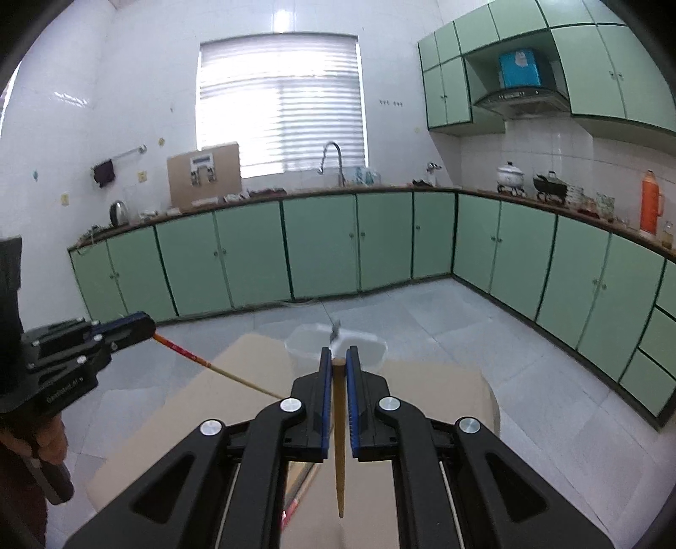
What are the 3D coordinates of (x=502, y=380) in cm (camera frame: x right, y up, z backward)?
(78.6, -44.4, -100.1)

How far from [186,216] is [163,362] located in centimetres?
90.3

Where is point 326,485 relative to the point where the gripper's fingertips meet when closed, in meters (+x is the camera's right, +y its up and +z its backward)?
(-0.016, -0.228, -0.144)

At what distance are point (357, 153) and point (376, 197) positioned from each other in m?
0.69

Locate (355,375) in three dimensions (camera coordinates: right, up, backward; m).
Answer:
(0.007, -0.034, -0.098)

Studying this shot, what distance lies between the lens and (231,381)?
1.534 ft

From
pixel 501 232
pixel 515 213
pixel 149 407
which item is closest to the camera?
pixel 149 407

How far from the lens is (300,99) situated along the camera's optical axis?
1733mm

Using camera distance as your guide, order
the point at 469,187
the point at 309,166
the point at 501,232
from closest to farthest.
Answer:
the point at 501,232 → the point at 309,166 → the point at 469,187

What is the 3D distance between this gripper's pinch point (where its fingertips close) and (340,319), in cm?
152.3

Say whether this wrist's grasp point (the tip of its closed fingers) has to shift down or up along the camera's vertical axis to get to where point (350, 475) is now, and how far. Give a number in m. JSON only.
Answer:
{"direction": "down", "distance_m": 0.220}

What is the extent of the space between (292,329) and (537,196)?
6.177ft

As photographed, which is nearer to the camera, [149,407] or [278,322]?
[149,407]

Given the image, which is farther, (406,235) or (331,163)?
(331,163)

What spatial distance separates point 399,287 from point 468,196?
918 millimetres

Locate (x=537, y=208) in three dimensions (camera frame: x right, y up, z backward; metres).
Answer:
(1.170, 0.466, -1.139)

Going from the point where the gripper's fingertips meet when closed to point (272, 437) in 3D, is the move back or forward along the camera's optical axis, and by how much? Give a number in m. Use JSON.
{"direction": "back", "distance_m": 0.064}

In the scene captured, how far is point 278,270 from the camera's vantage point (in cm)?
169.4

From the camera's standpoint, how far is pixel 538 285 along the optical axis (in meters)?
1.24

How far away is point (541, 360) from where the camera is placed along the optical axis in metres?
1.06

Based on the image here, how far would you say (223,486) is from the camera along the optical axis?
0.05m

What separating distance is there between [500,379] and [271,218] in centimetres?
157.7

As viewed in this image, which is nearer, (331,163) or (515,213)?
(515,213)

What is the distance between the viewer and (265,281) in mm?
1698

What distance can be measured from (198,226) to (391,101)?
1971mm

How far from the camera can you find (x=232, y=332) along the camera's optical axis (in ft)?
5.03

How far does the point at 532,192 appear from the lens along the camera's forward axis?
5.144 ft
